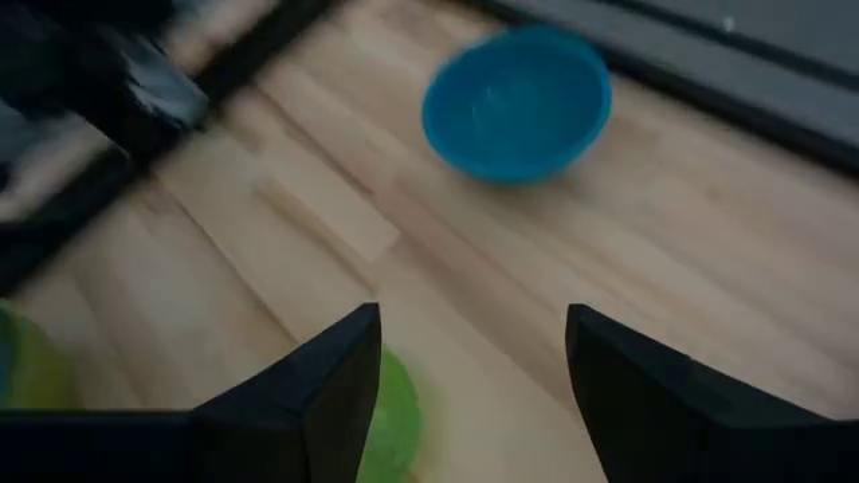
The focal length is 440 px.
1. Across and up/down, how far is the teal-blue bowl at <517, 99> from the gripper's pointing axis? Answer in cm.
To line the gripper up with the teal-blue bowl at <517, 99> in its own frame, it should move 6.7 cm right and 3.9 cm up.
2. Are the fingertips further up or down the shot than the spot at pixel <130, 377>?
In the shot, the fingertips appear further up.
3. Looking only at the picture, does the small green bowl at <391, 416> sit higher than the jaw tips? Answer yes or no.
No.
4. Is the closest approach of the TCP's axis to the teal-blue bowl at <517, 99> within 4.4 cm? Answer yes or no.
no
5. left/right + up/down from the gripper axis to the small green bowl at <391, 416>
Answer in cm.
Aligning the claw with the small green bowl at <391, 416> in the gripper's own frame takes 4.2 cm left and 18.3 cm down.
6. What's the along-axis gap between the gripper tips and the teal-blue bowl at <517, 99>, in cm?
Around 32.4 cm forward.
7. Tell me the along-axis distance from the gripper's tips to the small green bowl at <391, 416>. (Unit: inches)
6.6 in.
